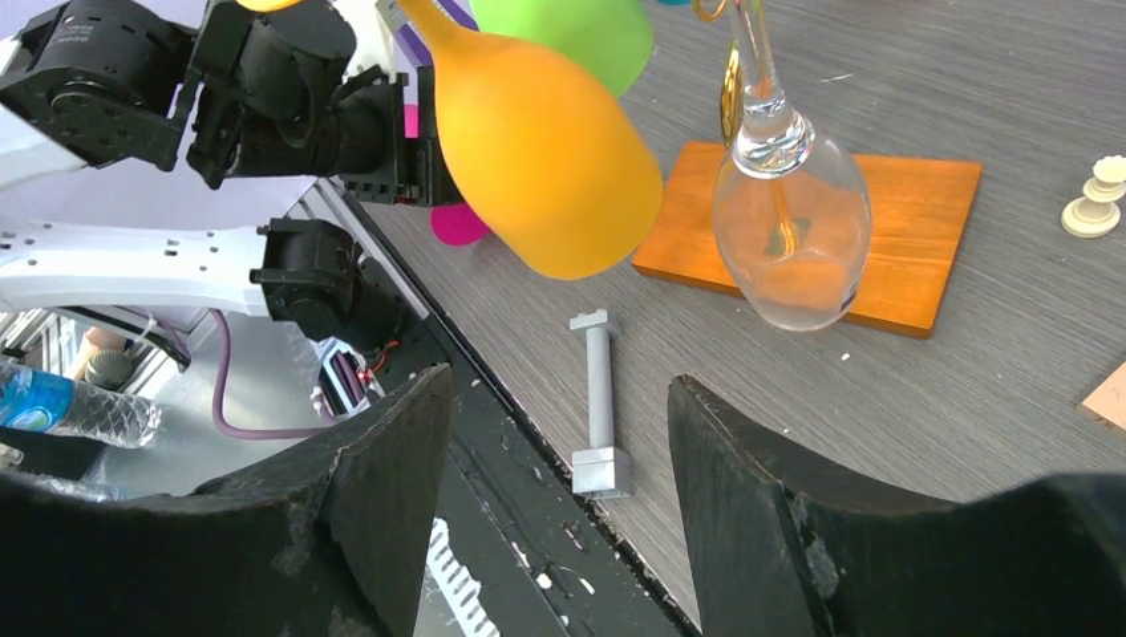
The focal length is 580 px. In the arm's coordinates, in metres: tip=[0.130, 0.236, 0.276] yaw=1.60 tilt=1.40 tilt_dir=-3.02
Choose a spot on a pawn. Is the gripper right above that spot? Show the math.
Pawn: at (1092, 212)
Where the gripper would land: (762, 526)
Gap right in the picture: about 0.214 m
Gap up in the picture: about 0.156 m
Picture right, in the arm's axes = (cos(yaw), sin(yaw)) = (cos(1.60), sin(1.60)) = (-0.029, 1.000)
Picture up, in the arm's axes = (-sin(yaw), cos(yaw)) = (-1.000, -0.029)
Move = gap right * picture right + gap up * picture up = 0.214 * (-0.029, 1.000) + 0.156 * (-1.000, -0.029) = (-0.162, 0.209) m
New position = tip + move = (0.130, 0.236) + (-0.162, 0.209) = (-0.032, 0.445) m
Distance to move = sqrt((-0.162)^2 + 0.209^2) = 0.264 m
Lined up (within 0.02 m)? 0.264 >= 0.02, so no
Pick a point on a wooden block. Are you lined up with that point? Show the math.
Wooden block: at (920, 189)
Where the gripper would land: (762, 526)
Gap right in the picture: about 0.138 m
Gap up in the picture: about 0.199 m
Picture right, in the arm's axes = (cos(yaw), sin(yaw)) = (cos(1.60), sin(1.60)) = (-0.029, 1.000)
Picture up, in the arm's axes = (-sin(yaw), cos(yaw)) = (-1.000, -0.029)
Move = gap right * picture right + gap up * picture up = 0.138 * (-0.029, 1.000) + 0.199 * (-1.000, -0.029) = (-0.203, 0.132) m
New position = tip + move = (0.130, 0.236) + (-0.203, 0.132) = (-0.073, 0.368) m
Distance to move = sqrt((-0.203)^2 + 0.132^2) = 0.242 m
Lined up (within 0.02 m)? 0.242 >= 0.02, so no
